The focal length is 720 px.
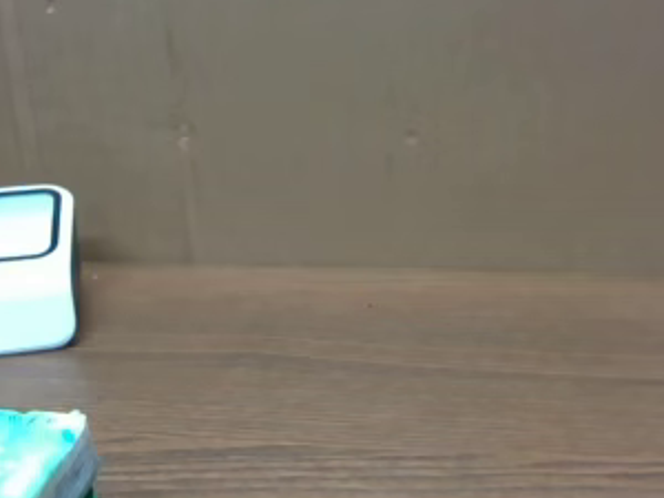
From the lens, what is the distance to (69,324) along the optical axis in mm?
499

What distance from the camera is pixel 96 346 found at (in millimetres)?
510

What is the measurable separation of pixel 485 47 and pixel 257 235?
24.3 centimetres

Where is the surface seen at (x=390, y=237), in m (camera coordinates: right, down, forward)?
(0.050, -0.009, 0.624)

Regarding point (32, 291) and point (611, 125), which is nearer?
point (32, 291)

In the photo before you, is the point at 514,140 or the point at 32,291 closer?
the point at 32,291

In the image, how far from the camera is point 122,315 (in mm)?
555

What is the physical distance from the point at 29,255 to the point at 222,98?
0.200 metres

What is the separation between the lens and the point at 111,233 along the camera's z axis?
0.649 m

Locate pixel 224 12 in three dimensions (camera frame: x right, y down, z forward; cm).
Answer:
(-8.4, -18.4, 56.5)

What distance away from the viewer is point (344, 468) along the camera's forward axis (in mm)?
387

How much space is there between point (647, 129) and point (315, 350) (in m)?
0.311

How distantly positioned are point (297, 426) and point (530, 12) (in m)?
0.348

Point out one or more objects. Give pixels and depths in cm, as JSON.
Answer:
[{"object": "white barcode scanner", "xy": [9, 271], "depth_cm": 48.7}, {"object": "brown cardboard wall", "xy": [490, 69], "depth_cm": 56.3}]

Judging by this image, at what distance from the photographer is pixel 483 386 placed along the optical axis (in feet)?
1.517

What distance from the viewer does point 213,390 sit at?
1.500ft

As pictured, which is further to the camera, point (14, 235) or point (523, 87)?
point (523, 87)

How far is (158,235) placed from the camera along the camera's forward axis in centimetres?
64.6
